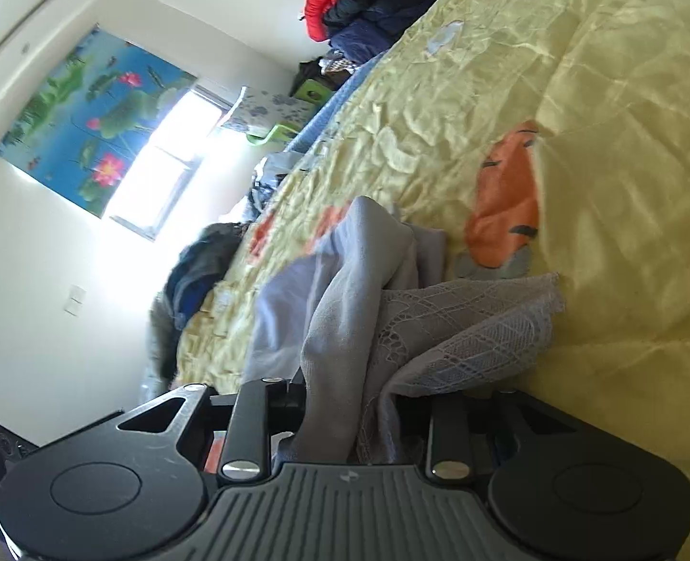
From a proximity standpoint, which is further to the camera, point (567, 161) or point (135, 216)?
point (135, 216)

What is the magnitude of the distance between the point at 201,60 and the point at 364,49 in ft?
5.62

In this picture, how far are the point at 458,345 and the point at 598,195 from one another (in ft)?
0.26

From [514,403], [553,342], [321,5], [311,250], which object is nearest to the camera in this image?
[514,403]

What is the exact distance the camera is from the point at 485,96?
0.20 m

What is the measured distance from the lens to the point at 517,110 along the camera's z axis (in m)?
0.16

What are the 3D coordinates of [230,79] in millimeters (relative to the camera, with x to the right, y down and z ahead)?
(-849, -1491, 2259)

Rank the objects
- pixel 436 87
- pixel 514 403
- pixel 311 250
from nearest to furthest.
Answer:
pixel 514 403, pixel 436 87, pixel 311 250

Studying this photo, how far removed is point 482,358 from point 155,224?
233.4cm

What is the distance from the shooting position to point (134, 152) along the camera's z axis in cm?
193.3

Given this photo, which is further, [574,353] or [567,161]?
[567,161]

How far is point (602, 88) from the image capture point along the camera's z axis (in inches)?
4.37

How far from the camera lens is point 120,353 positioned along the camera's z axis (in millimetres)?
1855

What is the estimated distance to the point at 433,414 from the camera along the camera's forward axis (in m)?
0.08

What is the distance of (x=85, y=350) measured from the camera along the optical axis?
68.61 inches

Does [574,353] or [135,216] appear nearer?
[574,353]

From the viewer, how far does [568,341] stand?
9.5 cm

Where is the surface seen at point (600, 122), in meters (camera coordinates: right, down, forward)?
(0.105, -0.065, 0.109)

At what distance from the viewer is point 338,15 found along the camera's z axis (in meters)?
1.11

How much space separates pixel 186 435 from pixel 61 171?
253.0 centimetres

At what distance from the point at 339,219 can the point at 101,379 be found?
2195 mm

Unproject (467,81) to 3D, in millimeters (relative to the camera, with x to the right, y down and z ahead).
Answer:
(92, -151, 229)

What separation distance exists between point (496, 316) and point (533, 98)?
139 millimetres
